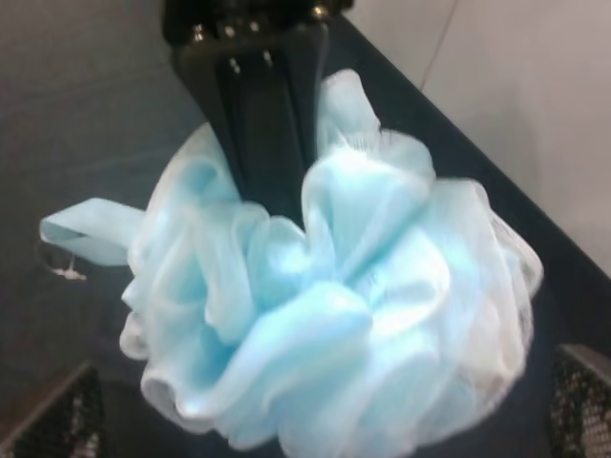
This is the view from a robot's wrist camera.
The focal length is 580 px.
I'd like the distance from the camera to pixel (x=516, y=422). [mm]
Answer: 461mm
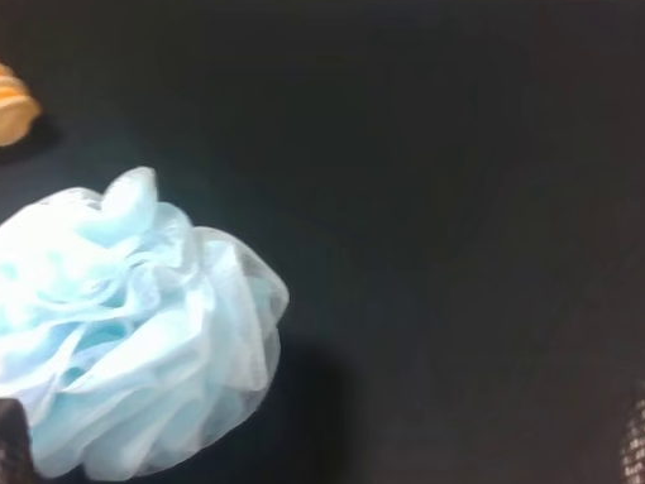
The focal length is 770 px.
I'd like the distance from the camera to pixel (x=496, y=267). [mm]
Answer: 448mm
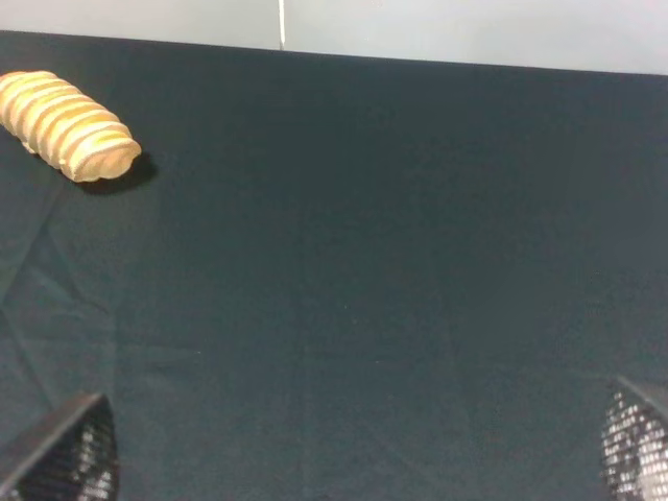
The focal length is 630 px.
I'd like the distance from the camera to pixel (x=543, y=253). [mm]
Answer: 476mm
